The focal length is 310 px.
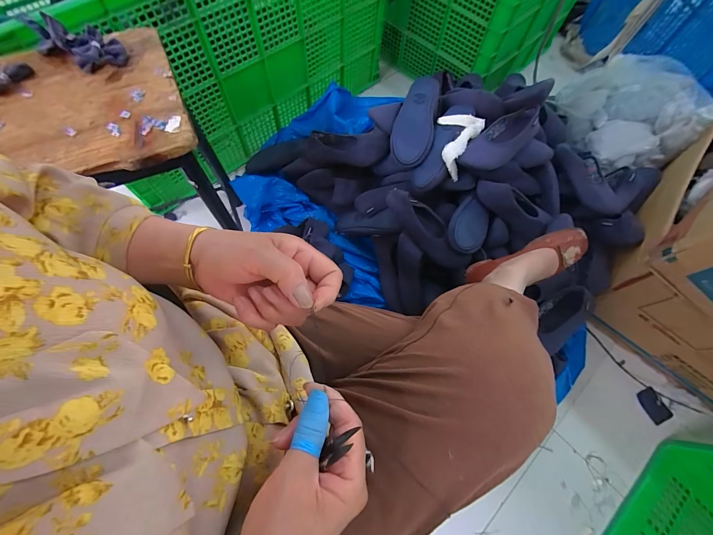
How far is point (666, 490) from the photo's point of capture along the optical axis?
2.440 ft

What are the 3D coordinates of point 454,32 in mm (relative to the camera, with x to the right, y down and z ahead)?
(347, -830, 1092)

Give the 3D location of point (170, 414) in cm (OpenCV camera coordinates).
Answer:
(-11.0, 8.7, 18.3)

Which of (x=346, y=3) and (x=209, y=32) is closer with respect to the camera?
(x=209, y=32)

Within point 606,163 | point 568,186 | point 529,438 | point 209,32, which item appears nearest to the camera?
point 529,438

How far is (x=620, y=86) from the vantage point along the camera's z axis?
1.056 meters

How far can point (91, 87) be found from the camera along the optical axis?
1.568 ft

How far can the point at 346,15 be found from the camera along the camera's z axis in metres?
0.974

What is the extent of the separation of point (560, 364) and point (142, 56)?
1052 millimetres

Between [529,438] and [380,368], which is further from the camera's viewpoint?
[380,368]

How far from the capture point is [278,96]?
0.965 metres

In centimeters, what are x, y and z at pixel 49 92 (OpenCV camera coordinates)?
(-47.1, -26.8, 47.2)

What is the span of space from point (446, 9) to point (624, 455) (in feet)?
4.684

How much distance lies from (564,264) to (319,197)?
684mm

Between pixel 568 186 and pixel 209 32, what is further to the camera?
pixel 568 186

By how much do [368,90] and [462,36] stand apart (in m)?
0.378

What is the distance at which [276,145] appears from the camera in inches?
40.84

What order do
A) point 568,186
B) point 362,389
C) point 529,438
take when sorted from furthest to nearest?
point 568,186 → point 362,389 → point 529,438

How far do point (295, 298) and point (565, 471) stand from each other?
0.923 meters

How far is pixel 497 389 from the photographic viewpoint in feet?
0.830

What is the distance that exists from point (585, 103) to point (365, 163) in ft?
2.911

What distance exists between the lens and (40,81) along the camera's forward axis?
0.482 meters

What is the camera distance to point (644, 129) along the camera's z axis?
0.973 m
